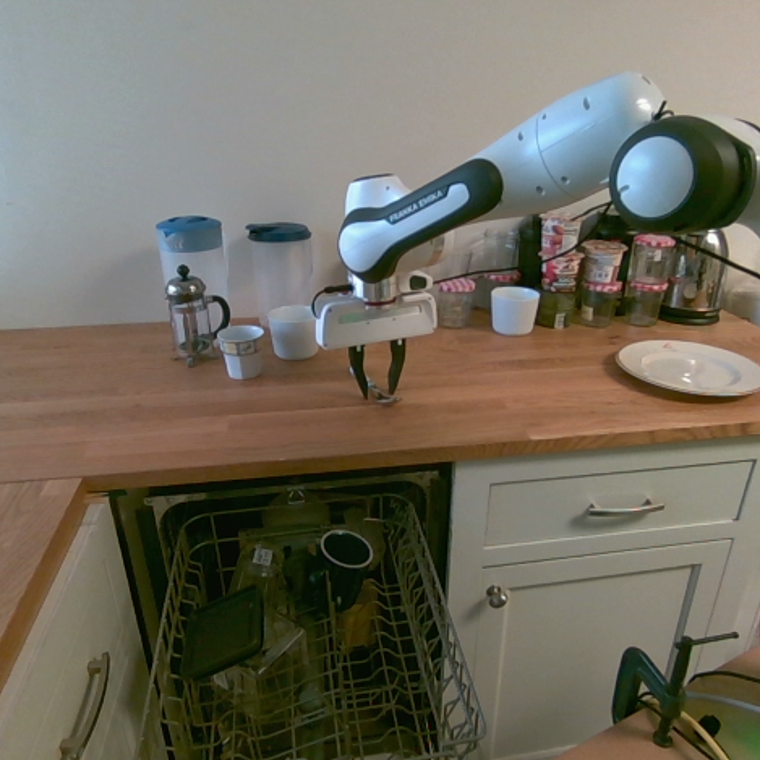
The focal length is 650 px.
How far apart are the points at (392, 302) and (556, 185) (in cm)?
36.3
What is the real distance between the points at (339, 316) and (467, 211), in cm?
31.9
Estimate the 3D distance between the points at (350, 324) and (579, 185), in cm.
42.4
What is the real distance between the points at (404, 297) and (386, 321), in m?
0.048
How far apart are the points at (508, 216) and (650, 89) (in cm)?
19.1
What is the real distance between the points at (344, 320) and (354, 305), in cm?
2.7
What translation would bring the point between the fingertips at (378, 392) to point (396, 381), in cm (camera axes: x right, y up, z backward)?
3.0, 1.9, 0.9
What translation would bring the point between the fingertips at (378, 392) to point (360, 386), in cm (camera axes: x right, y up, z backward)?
-2.9, 1.1, 3.0
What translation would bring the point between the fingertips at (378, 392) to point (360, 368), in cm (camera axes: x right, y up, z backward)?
-2.9, 4.0, 4.1
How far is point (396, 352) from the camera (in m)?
1.067
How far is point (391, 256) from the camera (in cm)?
82.5
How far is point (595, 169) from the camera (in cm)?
67.6
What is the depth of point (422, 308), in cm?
104.8
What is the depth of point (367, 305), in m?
1.006
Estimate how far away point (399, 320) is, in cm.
104.0
